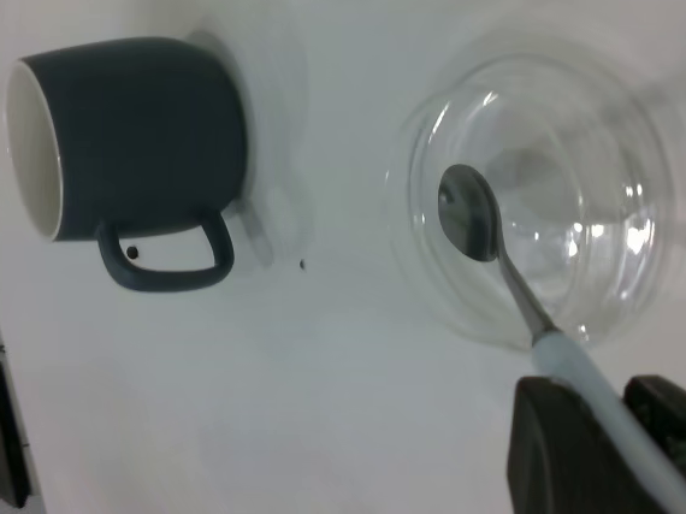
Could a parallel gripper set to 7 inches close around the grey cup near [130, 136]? yes
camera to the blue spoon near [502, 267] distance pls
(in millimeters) about 226 millimeters
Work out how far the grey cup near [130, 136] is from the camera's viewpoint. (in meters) about 0.306 meters
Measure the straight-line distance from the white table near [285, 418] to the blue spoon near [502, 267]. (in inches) about 6.9 inches
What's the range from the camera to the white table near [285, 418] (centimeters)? about 36.5 centimeters
